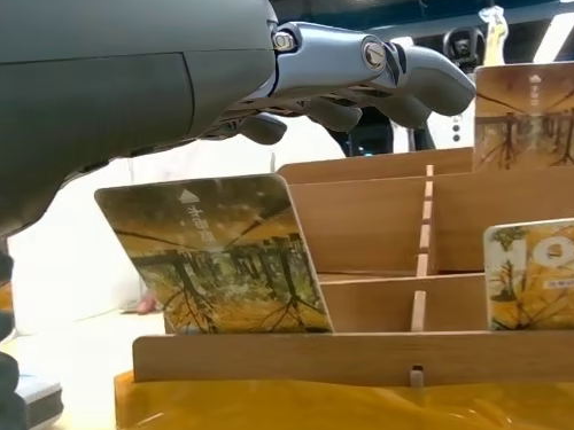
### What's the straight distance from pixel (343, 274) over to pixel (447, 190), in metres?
Roughly 0.075 metres

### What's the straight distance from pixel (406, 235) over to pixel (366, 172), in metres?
Roughly 0.051 metres

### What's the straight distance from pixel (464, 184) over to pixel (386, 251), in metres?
Roughly 0.056 metres

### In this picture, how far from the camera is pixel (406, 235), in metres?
Roughly 0.266 metres

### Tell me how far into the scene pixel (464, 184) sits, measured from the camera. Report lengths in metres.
Roughly 0.249 metres

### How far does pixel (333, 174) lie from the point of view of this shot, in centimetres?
Roughly 30.4 centimetres

